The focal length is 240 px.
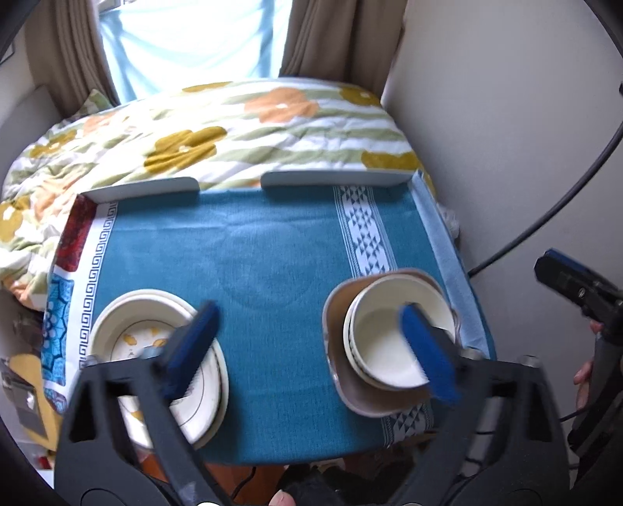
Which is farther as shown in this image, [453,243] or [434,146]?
[434,146]

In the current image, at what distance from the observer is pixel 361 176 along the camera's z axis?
390mm

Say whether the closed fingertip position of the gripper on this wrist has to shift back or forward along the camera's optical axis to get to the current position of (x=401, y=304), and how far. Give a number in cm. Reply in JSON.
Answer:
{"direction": "forward", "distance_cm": 12.3}

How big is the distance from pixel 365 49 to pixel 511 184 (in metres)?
0.988

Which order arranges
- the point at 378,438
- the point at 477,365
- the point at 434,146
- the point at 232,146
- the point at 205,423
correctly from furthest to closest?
the point at 434,146 → the point at 232,146 → the point at 378,438 → the point at 205,423 → the point at 477,365

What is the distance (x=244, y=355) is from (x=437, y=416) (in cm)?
25.9

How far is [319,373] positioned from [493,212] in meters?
0.680

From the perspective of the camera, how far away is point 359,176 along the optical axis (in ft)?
1.276

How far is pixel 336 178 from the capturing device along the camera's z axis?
385mm

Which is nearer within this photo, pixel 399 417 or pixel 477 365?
pixel 477 365

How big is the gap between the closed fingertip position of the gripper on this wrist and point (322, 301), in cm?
17.0

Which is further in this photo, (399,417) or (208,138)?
(208,138)

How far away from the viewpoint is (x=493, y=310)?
576mm

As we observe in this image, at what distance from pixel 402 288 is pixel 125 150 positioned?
974mm

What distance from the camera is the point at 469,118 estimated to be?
60.5 centimetres

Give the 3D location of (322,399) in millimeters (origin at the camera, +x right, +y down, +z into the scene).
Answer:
(11, 182, 227)

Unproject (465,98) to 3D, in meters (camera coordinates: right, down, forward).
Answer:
(0.524, -0.479, 0.596)

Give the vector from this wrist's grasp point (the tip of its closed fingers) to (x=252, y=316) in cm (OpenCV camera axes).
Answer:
(-7.1, 5.9, 14.2)

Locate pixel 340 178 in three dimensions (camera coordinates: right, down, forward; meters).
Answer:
(0.046, -0.098, 0.388)

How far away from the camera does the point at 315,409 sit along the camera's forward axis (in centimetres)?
22.0

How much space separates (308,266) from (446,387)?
26.2 centimetres

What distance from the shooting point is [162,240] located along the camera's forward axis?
0.309 metres

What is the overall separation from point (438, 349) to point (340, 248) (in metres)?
0.266

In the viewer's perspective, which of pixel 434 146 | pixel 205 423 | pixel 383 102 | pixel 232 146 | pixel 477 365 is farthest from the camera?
pixel 383 102

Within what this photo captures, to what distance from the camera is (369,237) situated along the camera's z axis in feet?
1.163

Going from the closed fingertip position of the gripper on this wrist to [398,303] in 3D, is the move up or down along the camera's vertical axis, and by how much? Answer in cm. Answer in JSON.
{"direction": "down", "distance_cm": 3.9}

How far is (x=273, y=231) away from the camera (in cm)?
34.1
